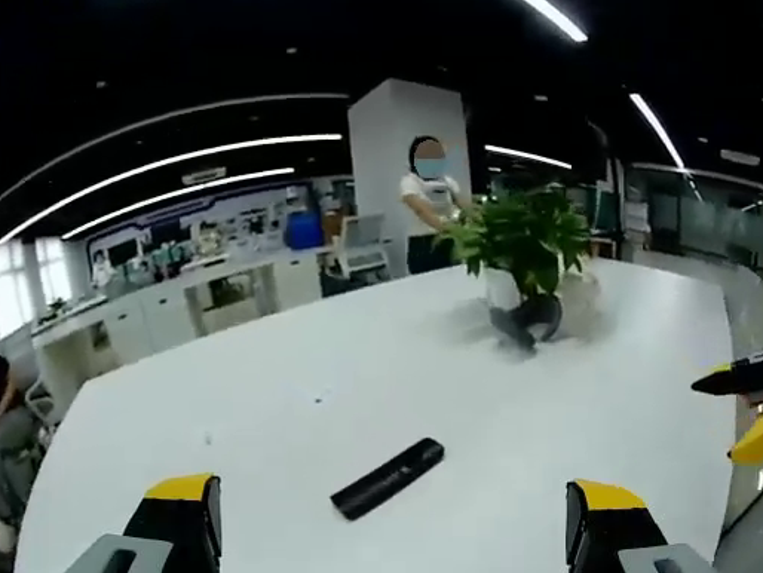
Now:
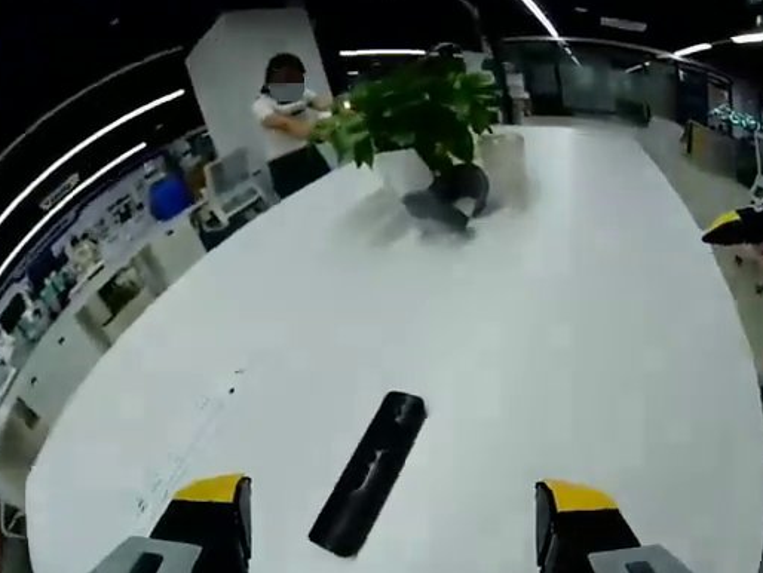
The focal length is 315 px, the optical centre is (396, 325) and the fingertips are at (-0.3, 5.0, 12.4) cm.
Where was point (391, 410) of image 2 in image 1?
[422, 448]
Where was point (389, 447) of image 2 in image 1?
[412, 468]
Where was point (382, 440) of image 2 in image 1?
[410, 462]
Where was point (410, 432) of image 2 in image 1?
[427, 465]
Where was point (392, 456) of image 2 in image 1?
[409, 474]
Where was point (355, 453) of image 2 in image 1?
[387, 463]
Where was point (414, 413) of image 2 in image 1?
[436, 455]
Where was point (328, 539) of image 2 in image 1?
[344, 504]
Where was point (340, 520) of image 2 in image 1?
[358, 496]
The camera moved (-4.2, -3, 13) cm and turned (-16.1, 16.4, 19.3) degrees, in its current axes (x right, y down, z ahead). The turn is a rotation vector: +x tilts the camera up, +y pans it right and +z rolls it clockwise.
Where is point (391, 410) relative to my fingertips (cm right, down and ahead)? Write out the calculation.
Same point in image 1: (422, 448)
Lens distortion: too large to triangulate
Estimated depth ≈ 26.6 cm
Right of the camera = (x − centre x) × depth / focal length = (391 − 396) × 26.6 / 315 = -0.4 cm
Down from the camera = (y − centre y) × depth / focal length = (410 − 325) × 26.6 / 315 = 7.2 cm
Offset = (right, down, depth) − fingertips = (-0.4, 7.2, 26.6) − (-0.3, 5.0, 12.4) = (-0.1, 2.2, 14.2) cm
Is that point where the fingertips would close? no
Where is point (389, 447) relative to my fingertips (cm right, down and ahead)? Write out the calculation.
Same point in image 1: (412, 468)
Lens distortion: too large to triangulate
Estimated depth ≈ 24.1 cm
Right of the camera ≈ -0.6 cm
Down from the camera ≈ 9.8 cm
Offset = (right, down, depth) − fingertips = (-0.6, 9.8, 24.1) − (-0.3, 5.0, 12.4) = (-0.3, 4.8, 11.7) cm
Is that point where the fingertips would close? no
